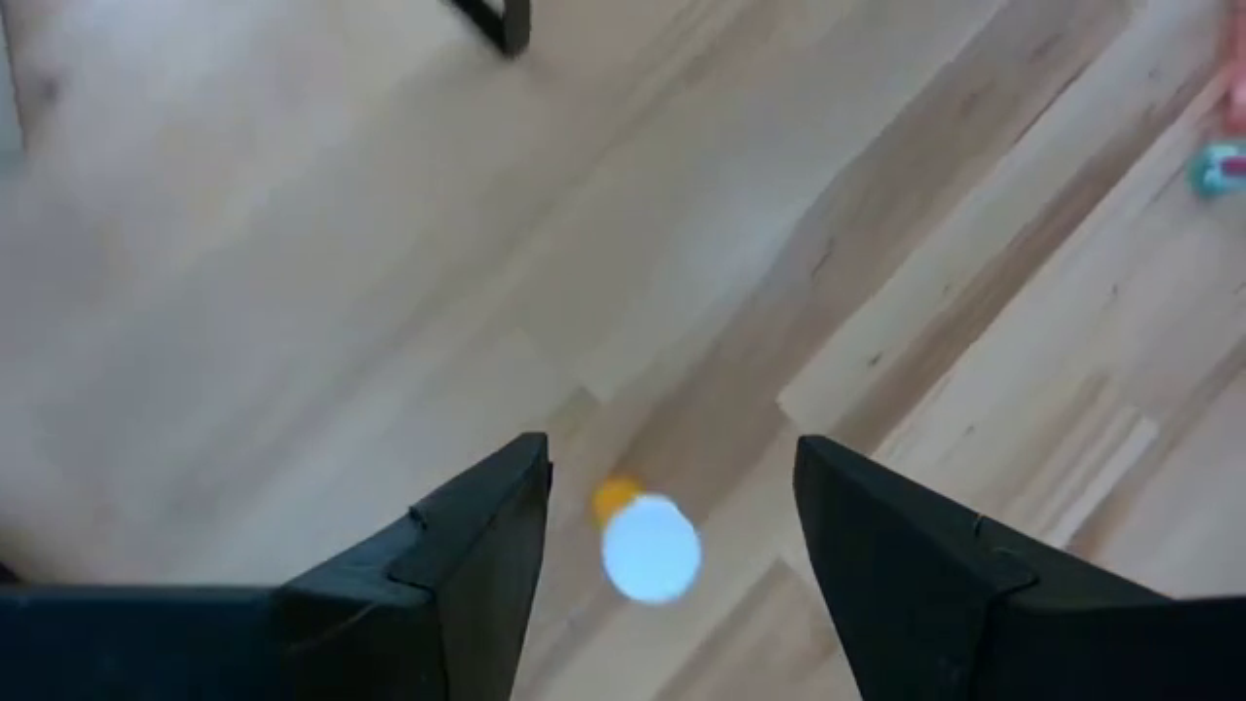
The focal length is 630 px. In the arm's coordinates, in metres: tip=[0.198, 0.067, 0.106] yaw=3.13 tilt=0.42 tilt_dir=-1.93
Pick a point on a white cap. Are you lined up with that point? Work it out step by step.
White cap: pixel (651, 544)
Spot straight below the gripper: (606, 425)
Offset right in the picture ≈ 0.005 m
Offset up in the picture ≈ -0.028 m
Picture right, in the arm's axes = (cos(yaw), sin(yaw)) = (cos(3.13), sin(3.13)) = (-1.000, 0.012)
Picture up, in the arm's axes = (-sin(yaw), cos(yaw)) = (-0.012, -1.000)
Move = offset right × picture right + offset up × picture up = 0.005 × (-1.000, 0.012) + (-0.028) × (-0.012, -1.000) = (-0.005, 0.028) m
New position = tip + move = (0.198, 0.067) + (-0.005, 0.028) = (0.193, 0.095) m
Length of the move = √((-0.005)² + 0.028²) = 0.028 m
Lined up (within 0.02 m)? 0.028 ≥ 0.02, so no
